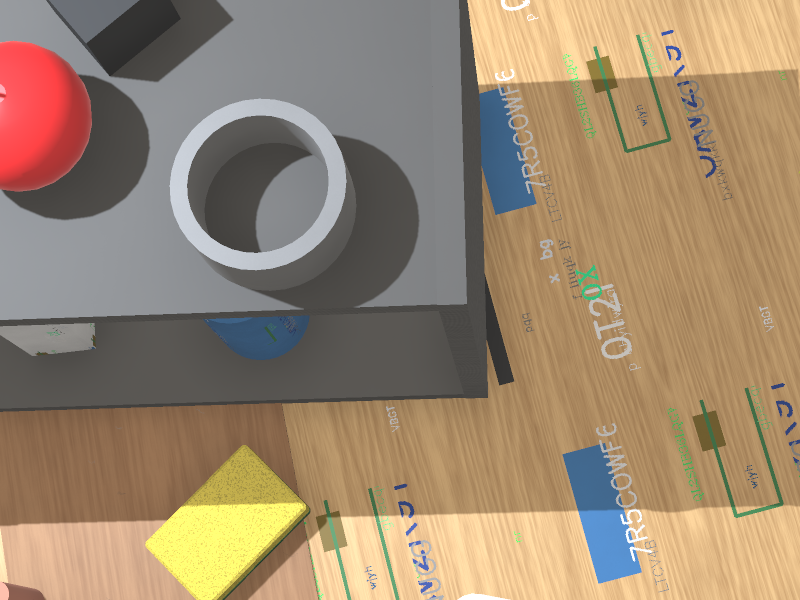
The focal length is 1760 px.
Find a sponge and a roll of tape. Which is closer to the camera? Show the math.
Sponge: pixel (228, 526), depth ≈ 122.8 cm
Roll of tape: pixel (240, 136), depth ≈ 97.1 cm
Depths: 97.1 < 122.8
Closer to the camera: roll of tape
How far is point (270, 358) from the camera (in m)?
1.256
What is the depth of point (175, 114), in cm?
100.0
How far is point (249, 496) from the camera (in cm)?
123.1
